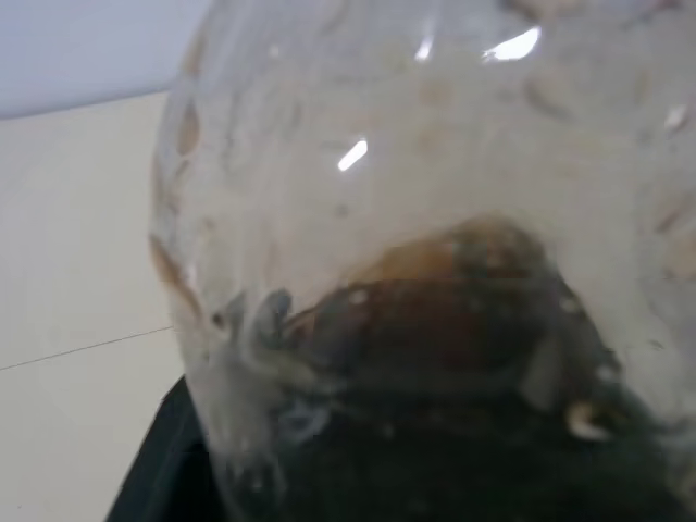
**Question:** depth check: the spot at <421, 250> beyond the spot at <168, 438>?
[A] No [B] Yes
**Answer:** B

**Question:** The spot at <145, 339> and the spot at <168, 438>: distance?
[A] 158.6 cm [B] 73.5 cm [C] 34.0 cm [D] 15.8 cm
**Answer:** D

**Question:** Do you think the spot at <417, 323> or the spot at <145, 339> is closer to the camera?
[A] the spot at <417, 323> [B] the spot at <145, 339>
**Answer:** A

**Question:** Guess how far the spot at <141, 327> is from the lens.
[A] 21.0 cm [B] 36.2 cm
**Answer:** A

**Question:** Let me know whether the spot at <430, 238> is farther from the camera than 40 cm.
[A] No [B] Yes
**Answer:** A

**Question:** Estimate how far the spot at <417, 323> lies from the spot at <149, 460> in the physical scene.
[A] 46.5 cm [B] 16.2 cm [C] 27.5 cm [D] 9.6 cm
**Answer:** D

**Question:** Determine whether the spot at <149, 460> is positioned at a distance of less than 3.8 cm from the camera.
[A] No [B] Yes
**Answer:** A

